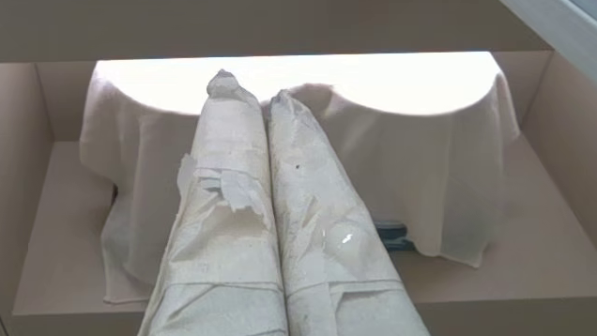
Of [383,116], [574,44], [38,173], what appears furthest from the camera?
[38,173]

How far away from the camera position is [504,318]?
0.909 metres

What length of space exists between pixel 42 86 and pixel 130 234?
0.331 meters

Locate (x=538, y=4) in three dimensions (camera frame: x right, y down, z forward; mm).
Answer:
(121, -84, 330)

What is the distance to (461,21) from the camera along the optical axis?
54.6 cm

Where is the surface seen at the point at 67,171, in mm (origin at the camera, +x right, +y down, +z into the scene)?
(-378, 5, 957)

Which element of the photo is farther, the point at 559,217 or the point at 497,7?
the point at 559,217

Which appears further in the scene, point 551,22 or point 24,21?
point 24,21

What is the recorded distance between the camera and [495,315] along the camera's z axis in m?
0.899

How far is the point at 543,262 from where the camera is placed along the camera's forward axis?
92.9 cm

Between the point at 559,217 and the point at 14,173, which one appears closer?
the point at 14,173

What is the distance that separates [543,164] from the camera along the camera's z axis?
1.082 meters

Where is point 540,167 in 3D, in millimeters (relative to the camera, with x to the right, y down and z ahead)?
(395, -2, 1078)

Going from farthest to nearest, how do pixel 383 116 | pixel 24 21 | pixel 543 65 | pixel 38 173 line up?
1. pixel 543 65
2. pixel 38 173
3. pixel 383 116
4. pixel 24 21

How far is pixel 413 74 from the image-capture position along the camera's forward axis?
792 mm

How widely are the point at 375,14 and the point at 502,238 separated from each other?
0.537 metres

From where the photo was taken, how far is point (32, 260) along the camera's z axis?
0.830m

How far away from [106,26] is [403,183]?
43.5 cm

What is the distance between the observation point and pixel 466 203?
82.7 centimetres

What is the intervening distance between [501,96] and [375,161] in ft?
0.643

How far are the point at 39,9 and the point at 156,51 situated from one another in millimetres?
103

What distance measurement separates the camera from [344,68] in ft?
2.554

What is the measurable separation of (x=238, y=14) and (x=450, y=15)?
7.12 inches
